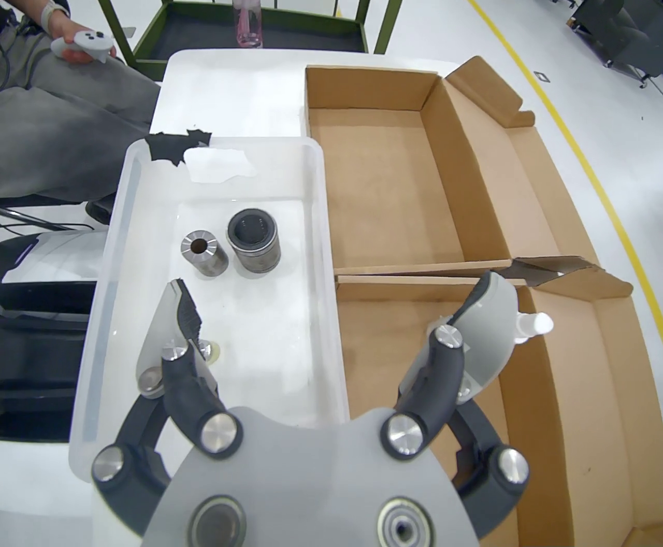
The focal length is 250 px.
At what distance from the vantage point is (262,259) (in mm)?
272

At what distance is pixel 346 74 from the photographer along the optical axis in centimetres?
36.3

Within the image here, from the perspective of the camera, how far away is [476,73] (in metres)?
0.371

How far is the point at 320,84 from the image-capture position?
37.5 cm

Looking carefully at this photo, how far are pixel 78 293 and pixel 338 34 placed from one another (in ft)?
3.549

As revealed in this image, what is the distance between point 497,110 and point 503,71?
74.08 inches

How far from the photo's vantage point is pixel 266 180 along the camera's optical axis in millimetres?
312

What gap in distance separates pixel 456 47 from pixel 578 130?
1029 mm

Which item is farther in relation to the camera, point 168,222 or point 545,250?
point 545,250

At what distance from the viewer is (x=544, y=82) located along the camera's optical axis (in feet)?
5.491

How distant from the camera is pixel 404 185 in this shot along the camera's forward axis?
1.225ft

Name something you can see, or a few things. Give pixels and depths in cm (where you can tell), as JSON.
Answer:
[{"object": "steel bushing", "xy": [204, 252], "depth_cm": 28.0}, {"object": "dark ring-shaped bearing", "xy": [253, 241]}, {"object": "small white bottle", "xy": [536, 324], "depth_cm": 16.7}]

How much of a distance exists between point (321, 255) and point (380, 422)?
0.181m

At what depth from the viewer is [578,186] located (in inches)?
51.56

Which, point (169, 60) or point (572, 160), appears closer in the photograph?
point (169, 60)

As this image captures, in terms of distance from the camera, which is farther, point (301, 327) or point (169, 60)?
point (169, 60)

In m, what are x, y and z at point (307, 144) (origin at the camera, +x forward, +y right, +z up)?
(0.263, -0.016, 0.128)

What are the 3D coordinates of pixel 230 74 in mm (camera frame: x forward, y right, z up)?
(428, -165, 340)
